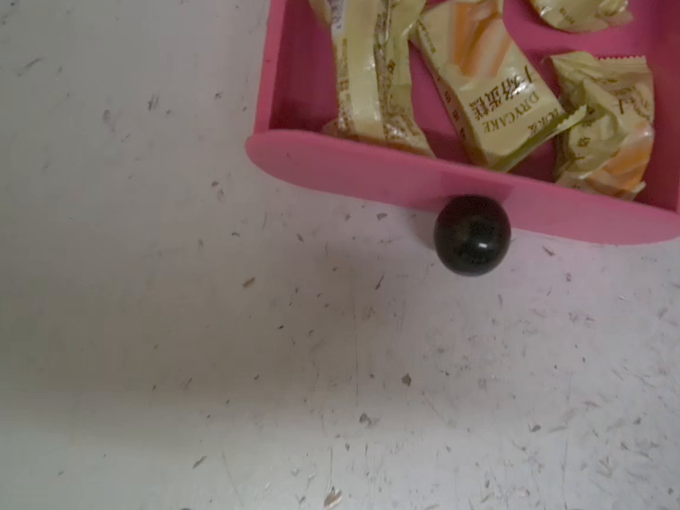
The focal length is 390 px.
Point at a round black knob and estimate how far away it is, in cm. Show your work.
Position in the image: (473, 224)
Opposite edges: (434, 235), (510, 235)
Span in pixels = 510 − 434 = 76 px
Real span ≈ 2.9 cm
Distance = focal length × real span / span in pixels = 390 × 2.9 / 76 = 14.9 cm
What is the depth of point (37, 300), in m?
0.151
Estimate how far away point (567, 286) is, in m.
0.189
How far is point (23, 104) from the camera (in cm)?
15.5
